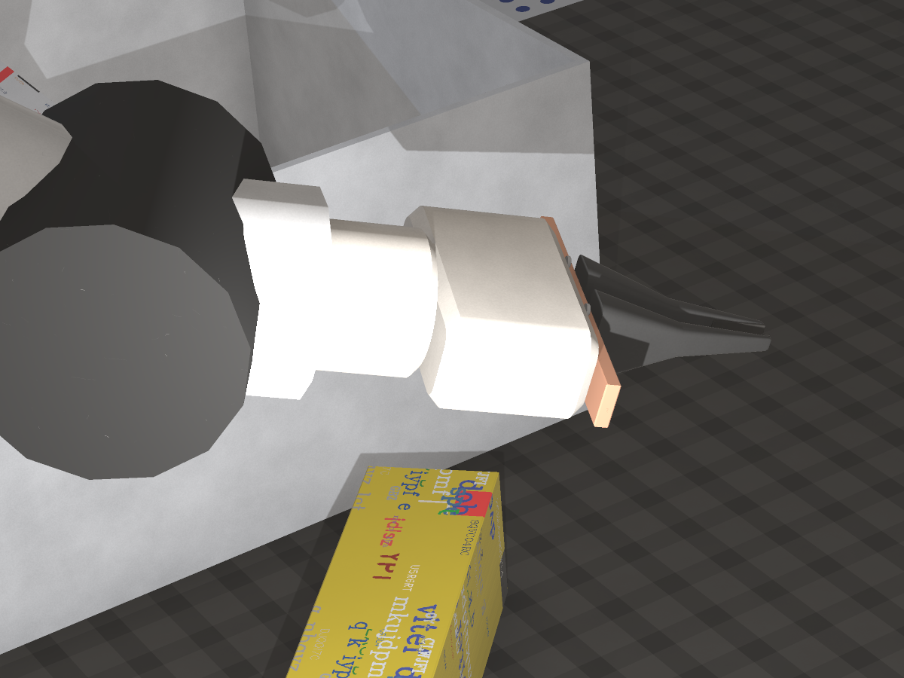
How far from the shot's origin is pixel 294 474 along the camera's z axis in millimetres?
1598

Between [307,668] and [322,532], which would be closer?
[307,668]

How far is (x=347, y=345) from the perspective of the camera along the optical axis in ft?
3.61

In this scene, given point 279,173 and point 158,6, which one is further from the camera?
point 158,6

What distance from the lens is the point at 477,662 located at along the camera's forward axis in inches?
58.04

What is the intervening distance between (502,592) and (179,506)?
180 millimetres

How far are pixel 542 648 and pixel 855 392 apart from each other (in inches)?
11.75

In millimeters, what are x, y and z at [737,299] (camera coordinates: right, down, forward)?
(176, -24, 1802)

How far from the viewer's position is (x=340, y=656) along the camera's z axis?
4.538 ft

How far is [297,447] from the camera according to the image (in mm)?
1592

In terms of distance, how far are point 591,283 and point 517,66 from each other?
52.7 centimetres

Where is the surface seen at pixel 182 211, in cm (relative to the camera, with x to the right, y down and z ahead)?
(-9.7, -4.6, 104.6)

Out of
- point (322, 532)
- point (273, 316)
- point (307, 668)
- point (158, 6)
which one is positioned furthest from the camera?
point (158, 6)

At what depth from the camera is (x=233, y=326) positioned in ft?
3.41

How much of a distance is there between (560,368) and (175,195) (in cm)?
16.1

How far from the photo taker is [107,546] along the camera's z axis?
5.072 feet

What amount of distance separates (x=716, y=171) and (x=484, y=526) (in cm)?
54.0

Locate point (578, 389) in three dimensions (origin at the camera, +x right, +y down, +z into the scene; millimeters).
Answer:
(48, 19, 1108)

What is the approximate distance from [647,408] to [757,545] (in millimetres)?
154

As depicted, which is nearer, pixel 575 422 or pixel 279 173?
pixel 279 173

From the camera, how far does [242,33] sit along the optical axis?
76.56 inches

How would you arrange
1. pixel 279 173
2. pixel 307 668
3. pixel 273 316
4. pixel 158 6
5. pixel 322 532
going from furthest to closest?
pixel 158 6 → pixel 322 532 → pixel 279 173 → pixel 307 668 → pixel 273 316

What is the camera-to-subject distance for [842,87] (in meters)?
2.05
